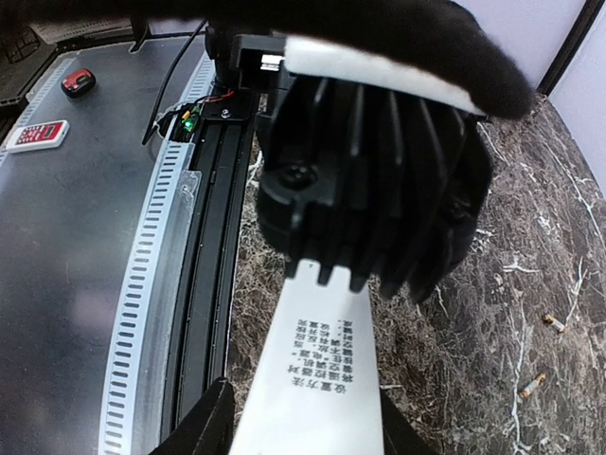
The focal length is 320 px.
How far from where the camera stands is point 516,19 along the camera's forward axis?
0.511m

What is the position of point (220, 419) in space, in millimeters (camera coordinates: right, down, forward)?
(-20, 52, 77)

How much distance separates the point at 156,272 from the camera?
1.108 ft

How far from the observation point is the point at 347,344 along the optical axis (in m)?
0.080

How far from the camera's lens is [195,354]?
11.82 inches

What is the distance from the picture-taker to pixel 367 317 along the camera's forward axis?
92 mm

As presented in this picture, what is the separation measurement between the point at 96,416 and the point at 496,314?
0.468 metres

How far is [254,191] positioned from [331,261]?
0.360 metres

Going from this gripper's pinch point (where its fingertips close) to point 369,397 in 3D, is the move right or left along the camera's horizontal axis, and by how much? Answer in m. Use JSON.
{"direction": "right", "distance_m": 0.017}

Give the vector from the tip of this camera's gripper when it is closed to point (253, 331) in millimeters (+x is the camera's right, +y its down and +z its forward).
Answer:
(-42, 52, 224)

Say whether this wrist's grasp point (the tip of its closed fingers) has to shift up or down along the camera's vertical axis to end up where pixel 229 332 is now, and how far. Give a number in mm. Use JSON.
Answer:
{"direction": "down", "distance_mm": 54}

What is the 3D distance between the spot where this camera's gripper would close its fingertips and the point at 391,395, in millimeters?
249

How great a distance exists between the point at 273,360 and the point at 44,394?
1.184 feet

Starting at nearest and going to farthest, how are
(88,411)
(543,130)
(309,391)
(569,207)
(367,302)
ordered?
1. (309,391)
2. (367,302)
3. (88,411)
4. (569,207)
5. (543,130)

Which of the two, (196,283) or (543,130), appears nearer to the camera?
(196,283)

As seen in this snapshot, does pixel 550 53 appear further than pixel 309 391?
Yes

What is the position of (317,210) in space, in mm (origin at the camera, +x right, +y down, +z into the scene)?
(3, -2, 44)

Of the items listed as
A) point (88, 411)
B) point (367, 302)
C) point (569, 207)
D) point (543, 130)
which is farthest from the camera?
point (543, 130)

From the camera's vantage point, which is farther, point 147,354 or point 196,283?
point 196,283

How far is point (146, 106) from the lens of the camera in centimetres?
47.3

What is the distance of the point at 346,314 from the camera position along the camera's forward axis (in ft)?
0.301

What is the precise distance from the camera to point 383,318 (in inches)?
13.01

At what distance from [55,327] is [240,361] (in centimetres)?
22.4

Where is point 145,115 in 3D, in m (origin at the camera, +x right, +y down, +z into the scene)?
(-0.239, -0.182, 0.463)

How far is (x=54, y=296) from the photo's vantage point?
1.021 ft

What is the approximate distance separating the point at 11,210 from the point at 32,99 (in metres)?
0.304

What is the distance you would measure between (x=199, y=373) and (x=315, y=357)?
26.3 centimetres
